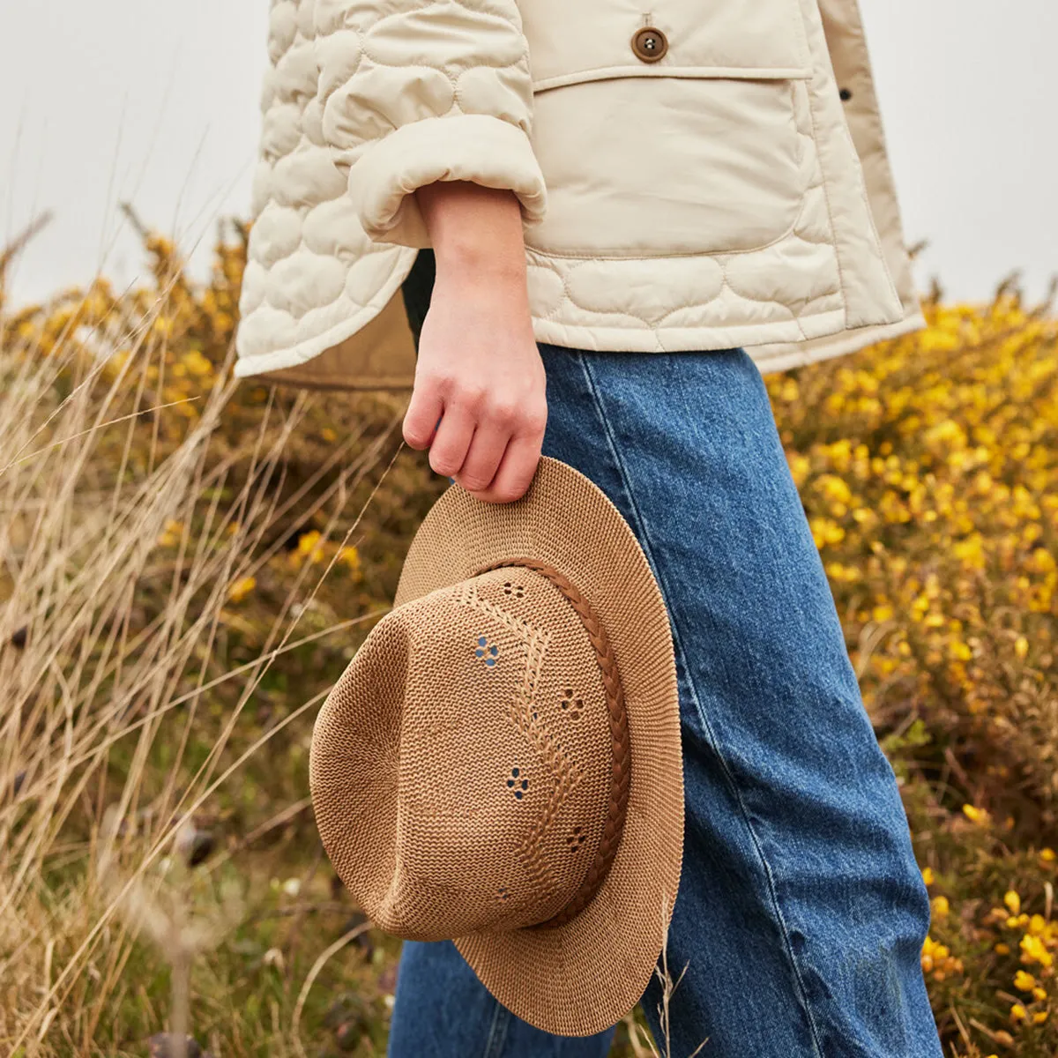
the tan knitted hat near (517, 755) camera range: 0.948 metres
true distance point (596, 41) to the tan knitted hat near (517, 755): 0.390 metres
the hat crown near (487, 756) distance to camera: 0.957 metres
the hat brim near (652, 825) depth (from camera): 0.945 metres
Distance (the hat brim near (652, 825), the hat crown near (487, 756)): 0.097 metres
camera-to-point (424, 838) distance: 0.969 metres
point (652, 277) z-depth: 0.968 metres
